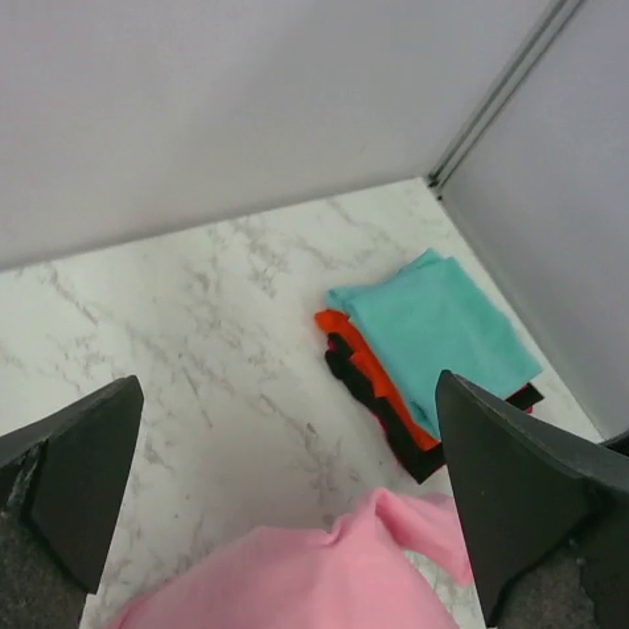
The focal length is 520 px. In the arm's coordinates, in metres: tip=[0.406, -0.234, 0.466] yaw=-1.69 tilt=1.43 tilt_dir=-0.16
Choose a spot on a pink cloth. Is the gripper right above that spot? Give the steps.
Pink cloth: at (346, 580)
Spot straight below the gripper: (169, 559)
Error right in the picture ≈ 0.124 m
Error up in the picture ≈ -0.029 m
Picture right, in the arm's axes = (cos(yaw), sin(yaw)) = (cos(-1.69), sin(-1.69)) = (-0.119, -0.993)
Picture up, in the arm's axes = (-sin(yaw), cos(yaw)) = (0.993, -0.119)
Move = error right · picture right + error up · picture up = 0.124 · (-0.119, -0.993) + (-0.029) · (0.993, -0.119) = (-0.044, -0.120) m
Goal = tip + move = (0.406, -0.234) + (-0.044, -0.120) = (0.362, -0.354) m
Length of the move = √((-0.044)² + (-0.120)²) = 0.128 m
Lined up (within 0.02 m)? 0.128 ≥ 0.02, so no
